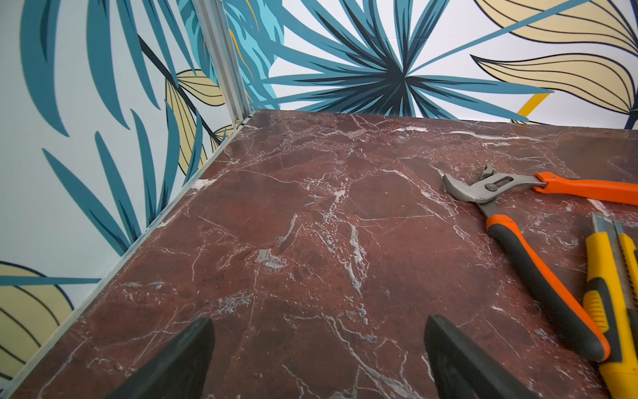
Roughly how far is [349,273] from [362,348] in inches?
2.19

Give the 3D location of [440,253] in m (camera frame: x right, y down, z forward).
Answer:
(0.114, 0.048, 0.210)

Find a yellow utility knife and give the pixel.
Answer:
(610, 293)

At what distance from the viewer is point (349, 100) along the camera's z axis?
0.422m

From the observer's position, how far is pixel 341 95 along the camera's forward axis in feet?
1.374

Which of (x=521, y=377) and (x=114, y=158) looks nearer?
(x=521, y=377)

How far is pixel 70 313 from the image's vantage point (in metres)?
0.236

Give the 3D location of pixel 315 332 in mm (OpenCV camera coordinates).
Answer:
(-2, 96, 171)

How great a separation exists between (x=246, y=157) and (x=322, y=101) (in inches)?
7.64

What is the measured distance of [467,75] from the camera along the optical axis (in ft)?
1.163

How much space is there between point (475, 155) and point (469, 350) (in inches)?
11.97

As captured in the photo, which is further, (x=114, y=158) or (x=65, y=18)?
(x=114, y=158)

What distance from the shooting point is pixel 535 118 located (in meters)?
0.372

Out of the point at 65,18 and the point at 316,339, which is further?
the point at 65,18

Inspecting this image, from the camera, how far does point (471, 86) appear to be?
1.190ft

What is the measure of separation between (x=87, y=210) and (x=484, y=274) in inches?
15.75

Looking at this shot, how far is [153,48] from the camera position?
0.295 metres

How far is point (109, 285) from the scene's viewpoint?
0.206 meters
